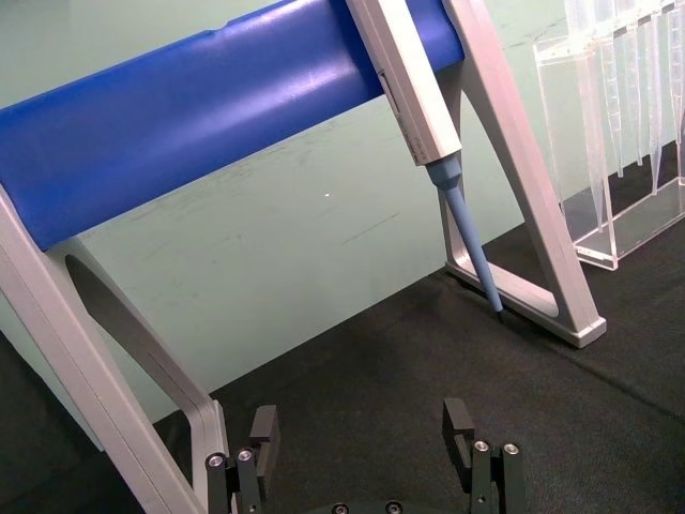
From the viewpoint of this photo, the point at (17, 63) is 526 millimetres away.
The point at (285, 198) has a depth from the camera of 695 millimetres.
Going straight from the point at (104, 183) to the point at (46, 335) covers 81 millimetres.
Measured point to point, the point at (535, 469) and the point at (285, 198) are 546 millimetres apart.
